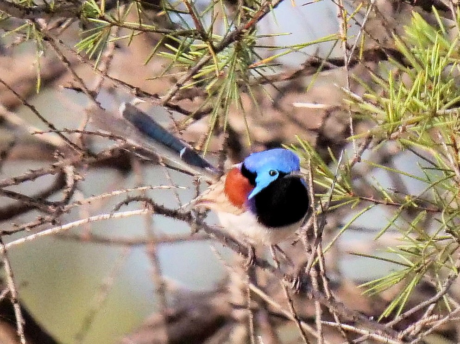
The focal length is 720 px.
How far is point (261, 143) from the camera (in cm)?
39.3
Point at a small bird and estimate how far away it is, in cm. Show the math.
Position in the image: (242, 188)
Edge pixels: (120, 109), (302, 221)
Size in the image = sqrt((302 - 120)^2 + (221 - 109)^2) = 214 px
Actual size: about 9.3 cm
Distance = focal length * actual size / size in the image = 720 * 9.3 / 214 = 31.3 cm
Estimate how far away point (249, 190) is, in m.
0.321
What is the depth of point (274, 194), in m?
0.313
